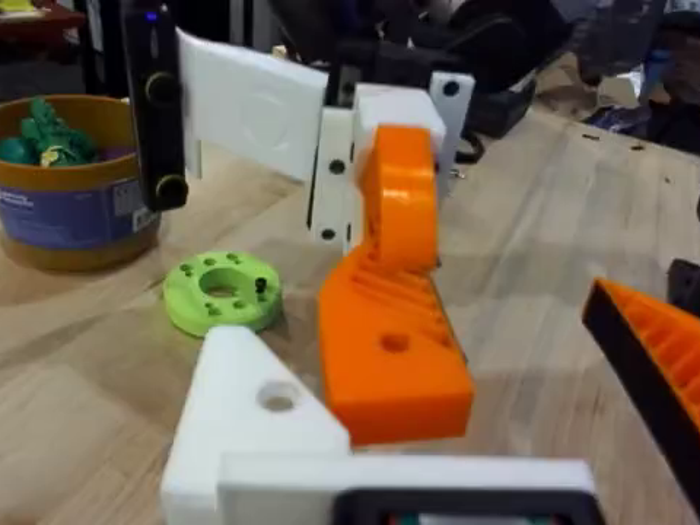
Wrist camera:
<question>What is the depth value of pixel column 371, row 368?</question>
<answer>143 millimeters</answer>
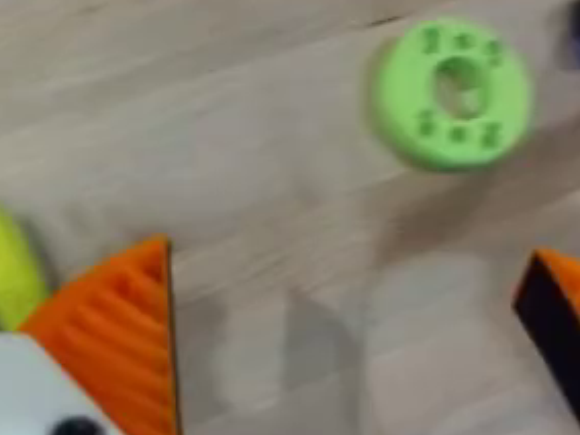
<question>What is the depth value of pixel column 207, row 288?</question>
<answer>414 millimeters</answer>
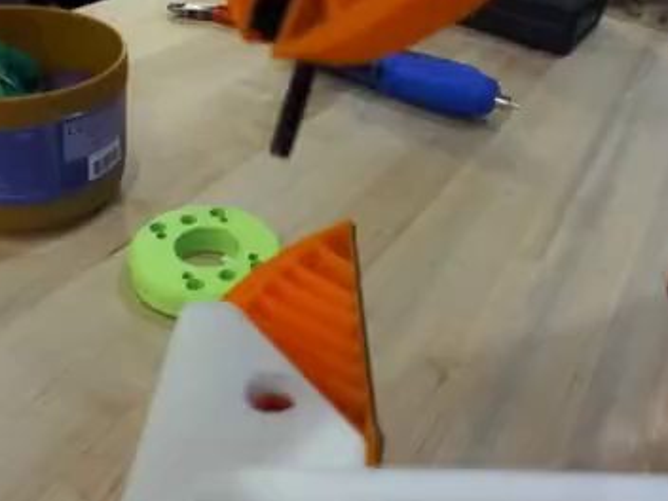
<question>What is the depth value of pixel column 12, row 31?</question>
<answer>472 millimeters</answer>
